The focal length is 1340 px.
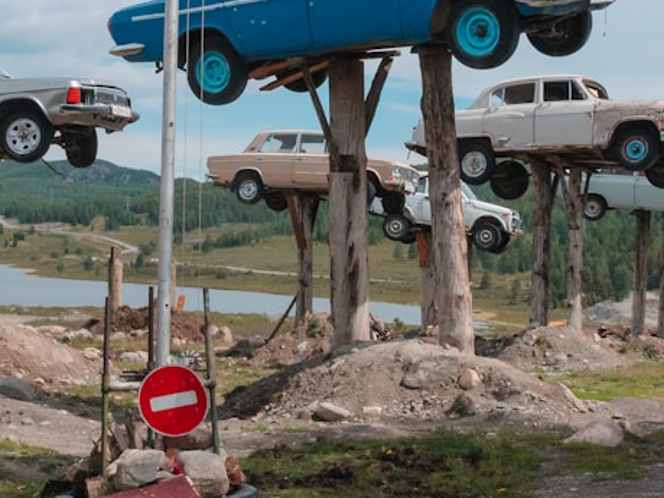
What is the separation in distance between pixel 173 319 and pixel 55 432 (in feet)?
56.8

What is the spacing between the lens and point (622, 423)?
45.9 ft

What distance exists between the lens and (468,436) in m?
12.6

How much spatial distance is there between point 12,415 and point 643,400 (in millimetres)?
7824

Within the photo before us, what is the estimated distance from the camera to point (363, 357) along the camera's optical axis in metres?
15.8

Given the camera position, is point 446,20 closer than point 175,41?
No

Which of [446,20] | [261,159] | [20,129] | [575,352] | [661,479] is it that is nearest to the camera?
[661,479]

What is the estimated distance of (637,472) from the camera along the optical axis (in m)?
10.9

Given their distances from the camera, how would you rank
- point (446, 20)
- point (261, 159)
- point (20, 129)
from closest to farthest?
point (446, 20), point (20, 129), point (261, 159)

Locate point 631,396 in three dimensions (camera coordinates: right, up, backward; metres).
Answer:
(3.90, -1.92, -18.15)

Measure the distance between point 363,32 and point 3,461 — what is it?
689cm

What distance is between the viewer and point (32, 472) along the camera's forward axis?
1102cm

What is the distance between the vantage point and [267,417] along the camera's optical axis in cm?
1480

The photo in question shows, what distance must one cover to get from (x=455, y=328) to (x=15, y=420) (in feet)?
17.6

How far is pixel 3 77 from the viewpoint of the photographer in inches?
717

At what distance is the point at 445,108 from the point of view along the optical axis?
16488mm

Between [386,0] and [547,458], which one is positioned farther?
[386,0]

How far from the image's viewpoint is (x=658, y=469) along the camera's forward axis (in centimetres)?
1108

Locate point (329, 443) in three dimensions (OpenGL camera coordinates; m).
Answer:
(-0.03, -1.78, -12.35)

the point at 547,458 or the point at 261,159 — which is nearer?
the point at 547,458

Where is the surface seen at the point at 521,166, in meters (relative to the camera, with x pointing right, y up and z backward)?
(4.06, 1.78, -29.28)

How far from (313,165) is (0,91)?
1157 centimetres

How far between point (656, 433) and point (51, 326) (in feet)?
72.3
